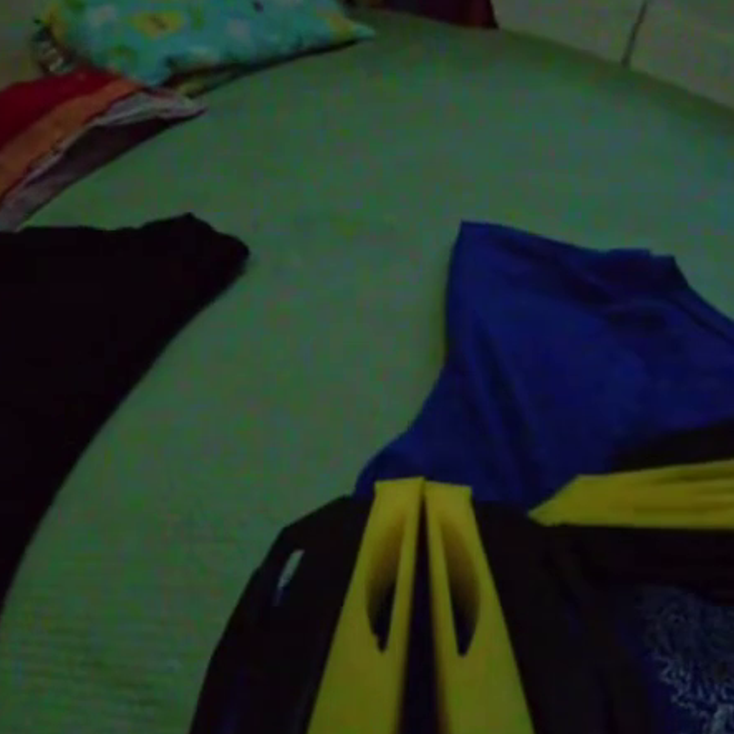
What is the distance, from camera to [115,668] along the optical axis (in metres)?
0.228

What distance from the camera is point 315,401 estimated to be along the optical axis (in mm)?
353

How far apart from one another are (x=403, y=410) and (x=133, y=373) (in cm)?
23.4

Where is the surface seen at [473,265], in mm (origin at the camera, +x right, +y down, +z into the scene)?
(99, -100, 448)

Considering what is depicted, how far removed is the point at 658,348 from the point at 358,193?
1.256ft

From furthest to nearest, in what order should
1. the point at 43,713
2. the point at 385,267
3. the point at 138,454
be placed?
the point at 385,267 → the point at 138,454 → the point at 43,713

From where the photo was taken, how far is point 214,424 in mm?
344

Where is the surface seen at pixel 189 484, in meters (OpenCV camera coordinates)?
(-0.127, 0.076, 0.312)

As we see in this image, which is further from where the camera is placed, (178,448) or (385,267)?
(385,267)

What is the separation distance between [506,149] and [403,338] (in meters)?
0.465

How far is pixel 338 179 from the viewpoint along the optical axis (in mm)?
601

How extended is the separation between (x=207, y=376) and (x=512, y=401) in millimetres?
243

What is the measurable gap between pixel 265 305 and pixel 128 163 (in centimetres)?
56.2

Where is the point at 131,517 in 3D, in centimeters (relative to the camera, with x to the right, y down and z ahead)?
(-17.0, 9.5, 29.7)

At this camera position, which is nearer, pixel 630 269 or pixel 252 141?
pixel 630 269

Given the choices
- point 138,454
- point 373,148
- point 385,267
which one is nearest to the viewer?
point 138,454

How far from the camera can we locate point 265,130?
0.770 metres

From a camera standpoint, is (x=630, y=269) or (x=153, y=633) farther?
(x=630, y=269)

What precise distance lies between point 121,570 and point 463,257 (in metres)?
0.396

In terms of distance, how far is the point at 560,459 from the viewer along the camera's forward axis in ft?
1.025

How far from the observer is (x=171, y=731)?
20.2cm

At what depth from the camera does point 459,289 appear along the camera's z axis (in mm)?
422

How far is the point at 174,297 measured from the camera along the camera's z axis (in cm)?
42.4
